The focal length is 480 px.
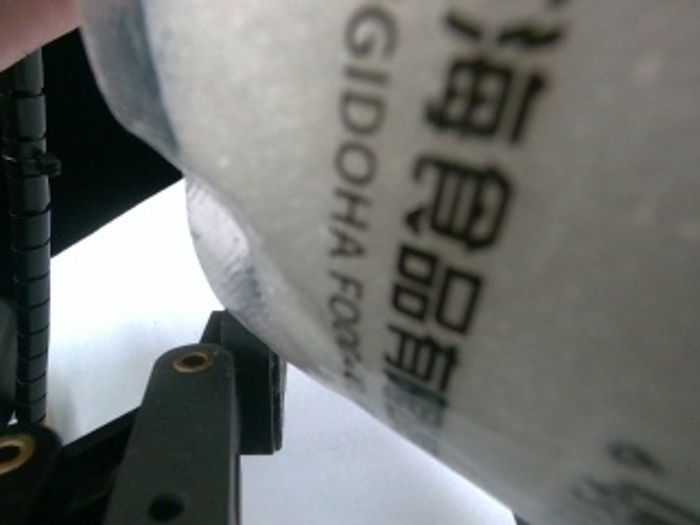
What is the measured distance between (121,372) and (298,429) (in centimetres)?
11.1

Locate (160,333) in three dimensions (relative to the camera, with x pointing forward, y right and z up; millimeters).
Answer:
(261, -107, -40)

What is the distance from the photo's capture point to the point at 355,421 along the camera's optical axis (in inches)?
8.05

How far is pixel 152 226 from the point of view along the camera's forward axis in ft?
1.07

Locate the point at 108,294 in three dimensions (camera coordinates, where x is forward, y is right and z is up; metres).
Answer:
(0.292, -0.155, -0.020)

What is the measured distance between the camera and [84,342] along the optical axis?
270 millimetres

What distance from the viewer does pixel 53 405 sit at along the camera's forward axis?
0.808ft

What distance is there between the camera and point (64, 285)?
306 mm

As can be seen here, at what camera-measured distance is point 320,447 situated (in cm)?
20.0

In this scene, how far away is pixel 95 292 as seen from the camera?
0.30m

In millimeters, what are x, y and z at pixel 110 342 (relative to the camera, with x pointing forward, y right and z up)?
(266, -139, -47)

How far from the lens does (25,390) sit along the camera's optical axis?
0.571ft

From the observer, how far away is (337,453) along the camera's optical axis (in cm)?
19.7

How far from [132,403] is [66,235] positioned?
0.18 meters

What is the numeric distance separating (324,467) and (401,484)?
32 mm

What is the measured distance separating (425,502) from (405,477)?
11 mm
